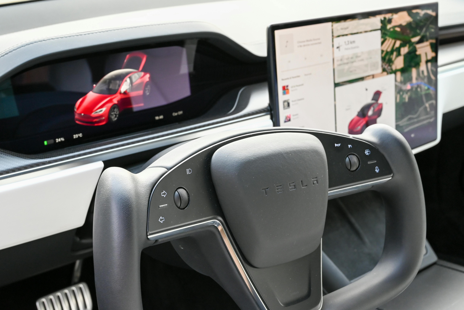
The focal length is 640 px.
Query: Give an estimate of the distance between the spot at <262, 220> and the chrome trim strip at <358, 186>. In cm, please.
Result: About 15.0 centimeters
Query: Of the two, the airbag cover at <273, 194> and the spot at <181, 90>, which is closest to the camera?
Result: The airbag cover at <273, 194>
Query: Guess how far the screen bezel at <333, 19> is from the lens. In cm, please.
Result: About 105.1 centimeters
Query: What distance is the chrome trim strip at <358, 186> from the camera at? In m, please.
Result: About 0.784 meters
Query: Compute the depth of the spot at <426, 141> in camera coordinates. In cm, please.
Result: About 125.0 centimeters
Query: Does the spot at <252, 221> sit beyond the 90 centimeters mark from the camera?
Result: Nope
